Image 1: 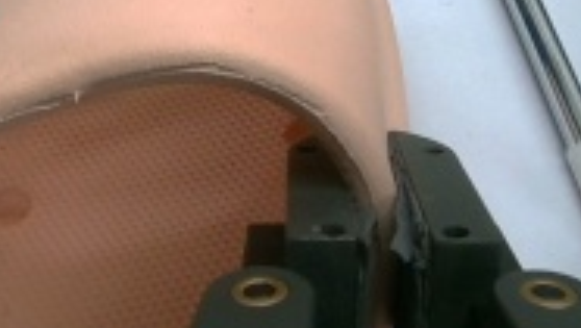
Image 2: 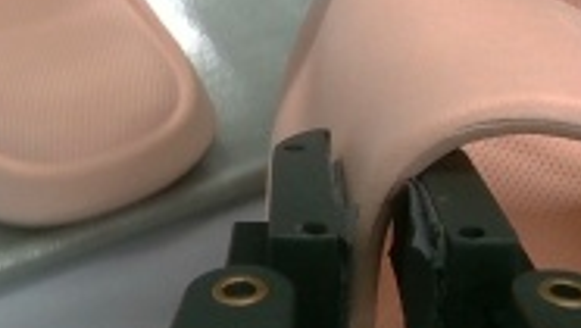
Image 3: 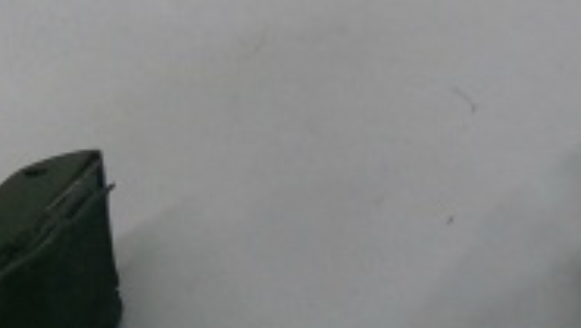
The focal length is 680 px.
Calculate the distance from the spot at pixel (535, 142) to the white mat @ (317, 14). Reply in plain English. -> I'd say 1.9 inches.
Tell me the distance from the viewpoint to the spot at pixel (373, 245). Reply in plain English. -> About 4.3 inches from the camera.
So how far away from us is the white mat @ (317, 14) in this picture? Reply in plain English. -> Roughly 5.2 inches from the viewpoint.
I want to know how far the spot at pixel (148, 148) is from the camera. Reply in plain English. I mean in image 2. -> Roughly 8.0 inches from the viewpoint.
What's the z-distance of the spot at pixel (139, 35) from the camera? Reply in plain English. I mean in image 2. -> Approximately 9.2 inches.
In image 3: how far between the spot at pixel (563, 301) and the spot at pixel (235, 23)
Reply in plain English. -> Around 3.0 inches, point to point.
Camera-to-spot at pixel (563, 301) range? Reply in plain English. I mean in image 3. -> Its depth is about 4.0 inches.
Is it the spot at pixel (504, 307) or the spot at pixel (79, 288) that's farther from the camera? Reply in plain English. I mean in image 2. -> The more distant is the spot at pixel (79, 288).
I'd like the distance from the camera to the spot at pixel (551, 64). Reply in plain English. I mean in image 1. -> I'd estimate 7.8 inches.
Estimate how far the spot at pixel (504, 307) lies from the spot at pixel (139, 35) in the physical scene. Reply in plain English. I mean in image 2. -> Just about 7.3 inches.
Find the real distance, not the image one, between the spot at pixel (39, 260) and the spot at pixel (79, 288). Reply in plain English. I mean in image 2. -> Looks like 0.6 inches.
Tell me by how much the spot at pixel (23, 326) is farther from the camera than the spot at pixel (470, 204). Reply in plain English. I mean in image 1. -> 2.0 inches.
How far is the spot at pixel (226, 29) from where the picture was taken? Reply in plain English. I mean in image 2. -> The camera is 11.4 inches from the spot at pixel (226, 29).
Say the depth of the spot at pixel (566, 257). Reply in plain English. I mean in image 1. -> Its depth is about 6.6 inches.
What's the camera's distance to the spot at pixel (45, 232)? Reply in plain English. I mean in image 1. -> 5.9 inches.
